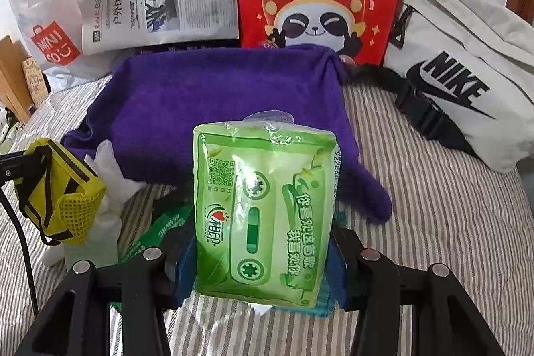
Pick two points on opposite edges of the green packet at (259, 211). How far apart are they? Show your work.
Physical span ~ 5.1 cm
Opposite edges: (194, 204), (331, 220)
Span in pixels = sqrt((331 - 194)**2 + (220 - 204)**2) = 138 px
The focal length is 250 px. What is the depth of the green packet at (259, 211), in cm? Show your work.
Depth = focal length * physical span / span in pixels = 250 * 5.1 / 138 = 9.2 cm
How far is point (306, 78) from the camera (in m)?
0.334
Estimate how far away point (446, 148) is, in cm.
26.7
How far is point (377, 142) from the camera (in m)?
0.274
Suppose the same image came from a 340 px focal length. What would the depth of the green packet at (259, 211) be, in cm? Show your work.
Depth = focal length * physical span / span in pixels = 340 * 5.1 / 138 = 12.6 cm
